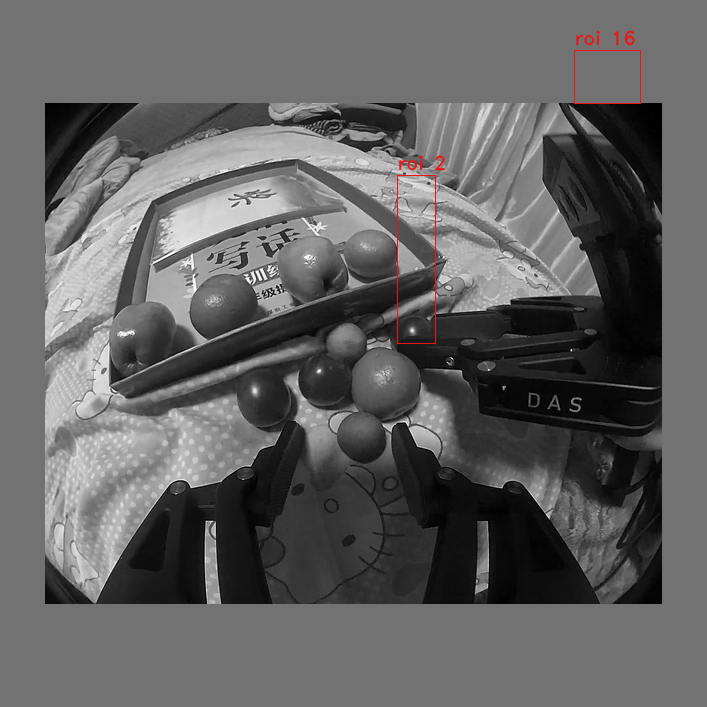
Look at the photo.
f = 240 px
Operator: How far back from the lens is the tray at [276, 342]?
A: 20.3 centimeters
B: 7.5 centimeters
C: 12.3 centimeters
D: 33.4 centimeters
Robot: C
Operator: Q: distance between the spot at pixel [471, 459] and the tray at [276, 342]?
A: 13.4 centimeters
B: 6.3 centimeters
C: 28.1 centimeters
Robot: A
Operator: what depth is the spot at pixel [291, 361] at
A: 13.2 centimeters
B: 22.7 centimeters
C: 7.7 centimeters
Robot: A
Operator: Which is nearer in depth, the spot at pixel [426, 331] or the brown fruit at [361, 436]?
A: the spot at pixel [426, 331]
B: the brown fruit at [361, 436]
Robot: B
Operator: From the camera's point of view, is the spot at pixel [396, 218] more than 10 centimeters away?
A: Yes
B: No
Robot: A
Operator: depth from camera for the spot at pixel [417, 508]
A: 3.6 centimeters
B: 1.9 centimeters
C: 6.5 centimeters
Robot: C
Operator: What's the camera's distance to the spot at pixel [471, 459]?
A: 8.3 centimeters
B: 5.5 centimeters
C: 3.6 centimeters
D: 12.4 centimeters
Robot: D
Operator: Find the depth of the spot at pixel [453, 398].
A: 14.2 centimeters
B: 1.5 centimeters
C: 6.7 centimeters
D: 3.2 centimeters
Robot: A
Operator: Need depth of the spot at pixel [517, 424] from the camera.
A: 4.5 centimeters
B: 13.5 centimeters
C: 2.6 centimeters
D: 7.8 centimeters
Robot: B
